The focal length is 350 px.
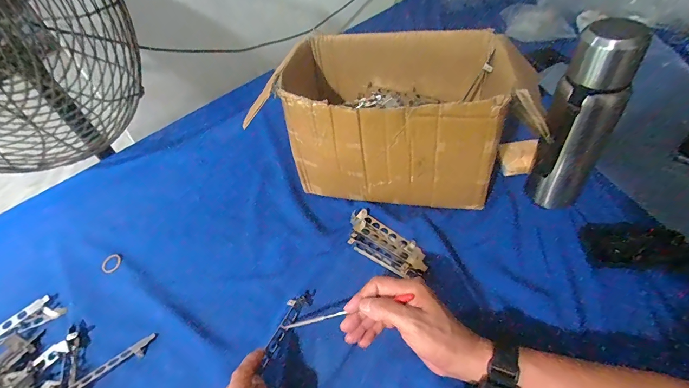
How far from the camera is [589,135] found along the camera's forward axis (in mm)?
448

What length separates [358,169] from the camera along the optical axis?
499 mm

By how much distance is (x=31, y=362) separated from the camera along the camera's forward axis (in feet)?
1.464

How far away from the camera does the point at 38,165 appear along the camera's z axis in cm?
67.2

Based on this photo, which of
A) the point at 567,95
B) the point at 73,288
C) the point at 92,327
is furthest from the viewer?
the point at 73,288

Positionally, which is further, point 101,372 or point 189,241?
point 189,241

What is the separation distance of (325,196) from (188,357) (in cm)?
29.8

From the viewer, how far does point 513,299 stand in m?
0.436

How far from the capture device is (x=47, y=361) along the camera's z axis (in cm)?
44.7

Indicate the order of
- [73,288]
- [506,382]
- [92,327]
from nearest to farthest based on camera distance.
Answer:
1. [506,382]
2. [92,327]
3. [73,288]

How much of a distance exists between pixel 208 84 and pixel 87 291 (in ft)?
2.066

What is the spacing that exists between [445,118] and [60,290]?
2.034ft

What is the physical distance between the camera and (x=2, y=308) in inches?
21.23

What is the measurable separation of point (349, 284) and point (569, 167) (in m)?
0.353

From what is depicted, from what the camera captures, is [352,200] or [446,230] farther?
[352,200]

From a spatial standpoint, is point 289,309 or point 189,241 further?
point 189,241

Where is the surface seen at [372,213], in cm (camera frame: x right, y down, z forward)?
(4.3, 3.0, 54.1)

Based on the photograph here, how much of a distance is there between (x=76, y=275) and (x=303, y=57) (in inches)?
19.79

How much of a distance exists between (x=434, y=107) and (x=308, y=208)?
0.267 meters

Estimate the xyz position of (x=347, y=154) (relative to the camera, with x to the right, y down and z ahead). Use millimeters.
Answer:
(4, -55, 479)

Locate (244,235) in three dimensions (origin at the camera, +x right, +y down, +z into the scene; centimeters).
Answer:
(-16.3, 6.7, 56.9)

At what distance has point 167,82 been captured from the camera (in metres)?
0.956

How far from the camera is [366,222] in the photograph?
0.526 meters
